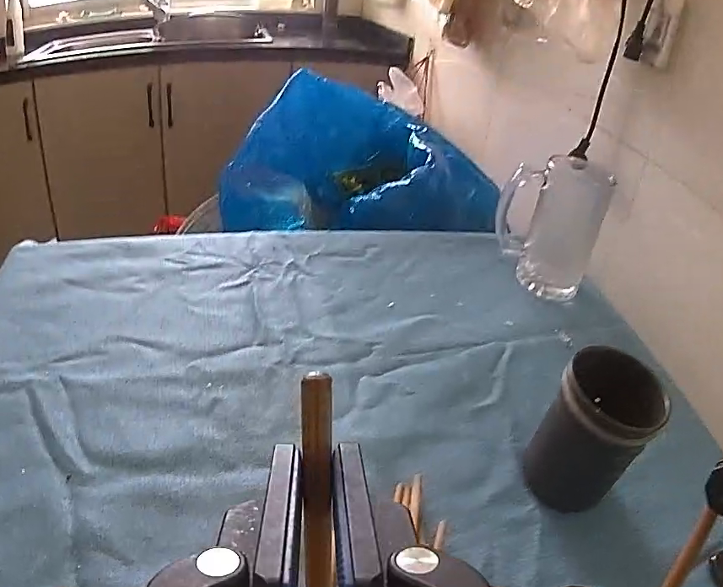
Compared to the brown wooden chopstick @ (319, 419), how much farther from the lens is the blue cloth @ (153, 368) (cm)? Number only.
=> 28.7
Compared to the blue plastic bag @ (347, 166), how much farther from the lens is the point at (136, 189) (cm)? Number only.
=> 54.8
Compared to the point at (614, 431), how much farther from the lens is the point at (204, 250) (cm)? Number only.
=> 26.5
Tell me how far it is between the point at (136, 189) and the blue cloth @ (153, 368). Answer in cm. Number only.
=> 120.2
Straight-line distance, the brown wooden chopstick @ (319, 419) to the blue plastic bag @ (347, 166) (cm)? Number only.
=> 80.5
how far is it the point at (204, 250) to the point at (49, 365)
Answer in cm. Number only.
=> 22.4
What's the z-distance of the point at (49, 365) from the camera (cm)? Number only.
=> 38.1
In terms of distance to the camera, which is greater: the point at (577, 100) or the point at (431, 525)?
=> point at (577, 100)
